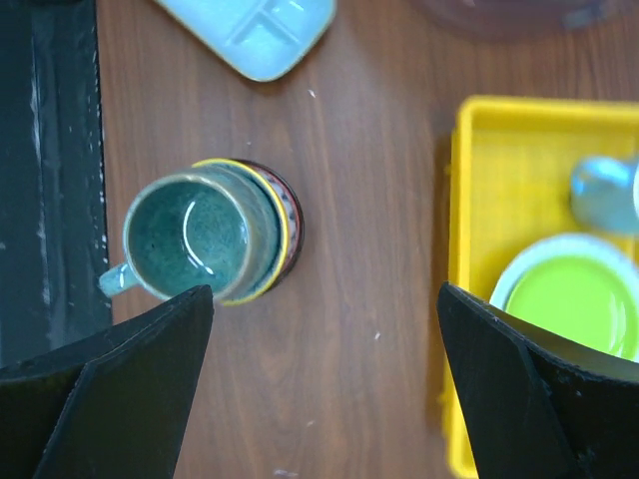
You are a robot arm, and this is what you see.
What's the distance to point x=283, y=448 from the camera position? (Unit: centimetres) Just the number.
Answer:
42.8
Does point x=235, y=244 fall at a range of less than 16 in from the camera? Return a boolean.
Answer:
True
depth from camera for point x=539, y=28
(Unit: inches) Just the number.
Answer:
17.6
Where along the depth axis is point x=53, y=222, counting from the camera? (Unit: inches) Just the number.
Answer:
16.2
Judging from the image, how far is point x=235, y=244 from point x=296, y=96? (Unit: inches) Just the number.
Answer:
8.7
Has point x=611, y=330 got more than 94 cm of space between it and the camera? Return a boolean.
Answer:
False
